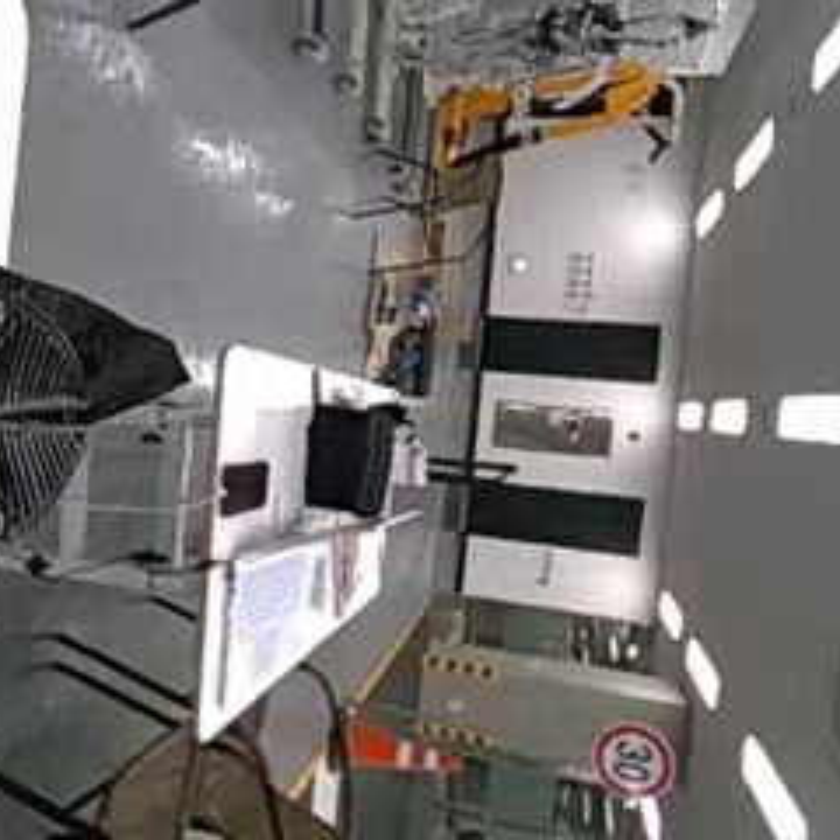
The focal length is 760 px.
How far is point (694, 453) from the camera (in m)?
7.687
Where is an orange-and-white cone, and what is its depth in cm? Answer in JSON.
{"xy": [379, 750], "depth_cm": 445.3}
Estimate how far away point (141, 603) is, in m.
2.295
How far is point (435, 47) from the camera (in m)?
4.328
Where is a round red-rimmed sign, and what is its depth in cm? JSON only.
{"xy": [631, 747], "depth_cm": 441.6}
